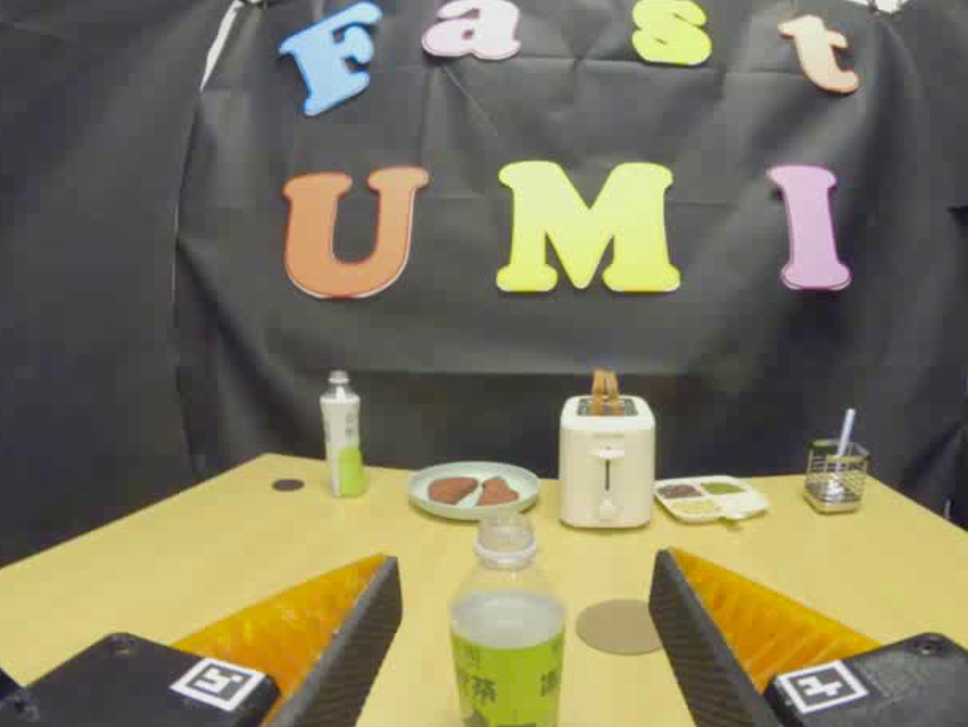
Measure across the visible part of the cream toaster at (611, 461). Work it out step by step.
Physical span ≈ 11.2 cm
Endpoints: (560, 460), (654, 463)
Span in pixels = √((654 − 560)² + (463 − 460)²) = 94 px
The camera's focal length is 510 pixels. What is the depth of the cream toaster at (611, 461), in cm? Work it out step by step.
Depth = focal length × physical span / span in pixels = 510 × 11.2 / 94 = 60.8 cm
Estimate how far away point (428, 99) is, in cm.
92.9
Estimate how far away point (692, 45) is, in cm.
93.5
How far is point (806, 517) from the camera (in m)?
0.580
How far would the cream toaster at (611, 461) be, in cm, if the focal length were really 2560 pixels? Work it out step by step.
Depth = focal length × physical span / span in pixels = 2560 × 11.2 / 94 = 305.0 cm
